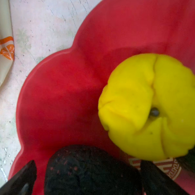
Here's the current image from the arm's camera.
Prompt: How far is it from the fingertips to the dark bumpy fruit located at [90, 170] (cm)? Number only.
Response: 1.5

